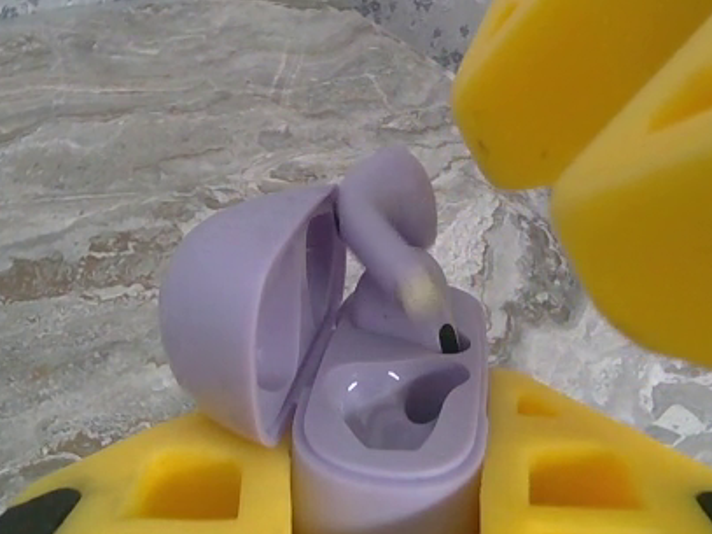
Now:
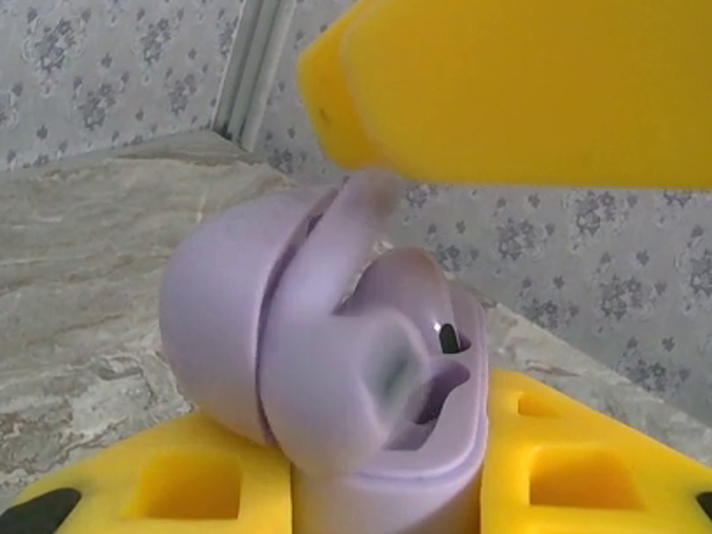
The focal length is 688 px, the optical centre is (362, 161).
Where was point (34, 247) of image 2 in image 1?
[133, 77]
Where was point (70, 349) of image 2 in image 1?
[175, 177]
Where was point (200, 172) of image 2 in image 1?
[290, 15]
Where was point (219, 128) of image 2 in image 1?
out of view
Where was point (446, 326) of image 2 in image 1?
on the gripper
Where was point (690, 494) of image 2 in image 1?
on the gripper
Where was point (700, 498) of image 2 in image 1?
on the gripper
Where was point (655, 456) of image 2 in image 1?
on the gripper
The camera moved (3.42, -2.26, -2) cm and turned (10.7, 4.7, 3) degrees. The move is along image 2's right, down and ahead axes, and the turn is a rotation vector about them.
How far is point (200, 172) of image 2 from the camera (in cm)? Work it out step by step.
Same point in image 1: (290, 15)
Lens distortion: small
With the camera's turn undone = (290, 15) rotated by (-10.7, -4.7, -3) degrees = (230, 150)
Disparity in x = 230 - 200 = 30 px
Pixels from centre = 230 - 362 = -132 px
Depth = (focal length · move right - pixels from centre · move ahead) / disparity = (688 · 3.42 - (-132) · (-2)) / 30 = (2352.96 - 264) / 30 = 2088.96 / 30 = 69.6 cm
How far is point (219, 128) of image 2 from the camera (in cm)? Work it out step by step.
Same point in image 1: out of view, so can't triangulate
Estimated depth ≈ 84.2 cm
